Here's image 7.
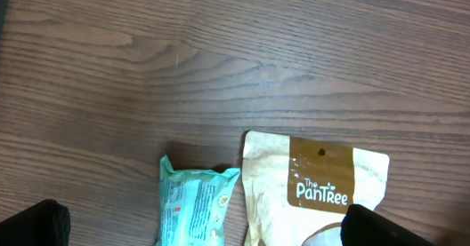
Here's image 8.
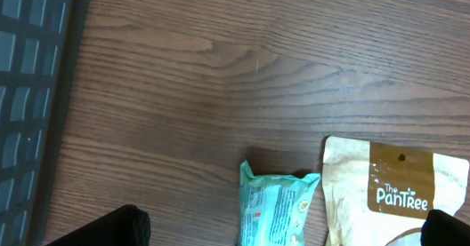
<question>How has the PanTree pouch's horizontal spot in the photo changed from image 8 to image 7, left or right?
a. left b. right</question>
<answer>a</answer>
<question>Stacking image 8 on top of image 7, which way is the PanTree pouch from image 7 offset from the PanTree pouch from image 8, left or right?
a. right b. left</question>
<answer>b</answer>
